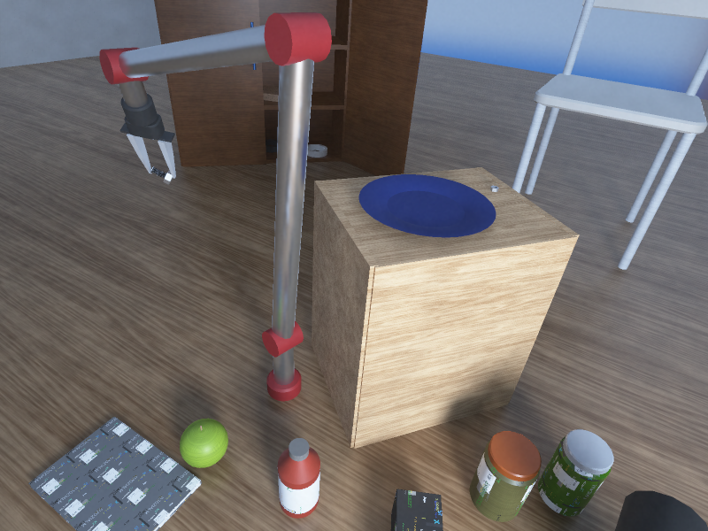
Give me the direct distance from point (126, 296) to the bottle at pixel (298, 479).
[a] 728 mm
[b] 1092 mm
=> [a] 728 mm
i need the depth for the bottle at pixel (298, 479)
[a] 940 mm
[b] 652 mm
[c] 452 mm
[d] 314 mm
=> [b] 652 mm
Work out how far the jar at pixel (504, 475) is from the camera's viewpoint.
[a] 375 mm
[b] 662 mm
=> [b] 662 mm
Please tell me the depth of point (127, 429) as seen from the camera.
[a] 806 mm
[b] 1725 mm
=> [a] 806 mm
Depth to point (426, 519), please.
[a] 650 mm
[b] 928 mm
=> [a] 650 mm
